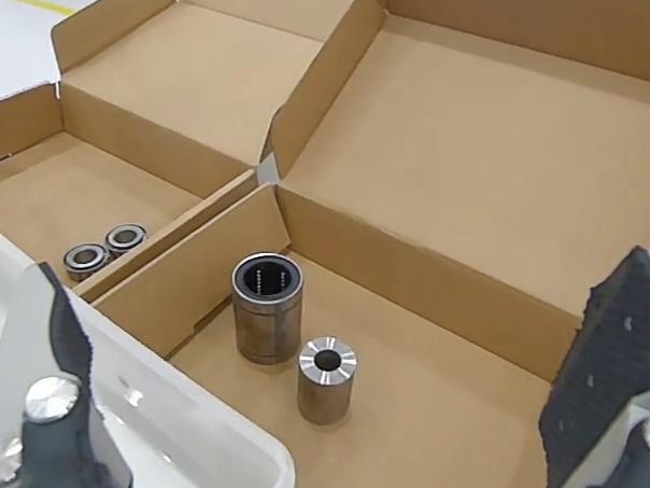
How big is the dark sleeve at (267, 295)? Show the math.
True span ≈ 8.5 cm
Edges: (267, 253), (267, 365)
Span in the image = 365 - 253 = 112 px
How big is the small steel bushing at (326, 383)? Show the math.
True span ≈ 6.3 cm
Edges: (326, 336), (326, 426)
Span in the image = 426 - 336 = 90 px
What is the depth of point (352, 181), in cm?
43.7
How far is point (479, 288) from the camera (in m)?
0.387
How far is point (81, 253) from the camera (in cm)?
45.4
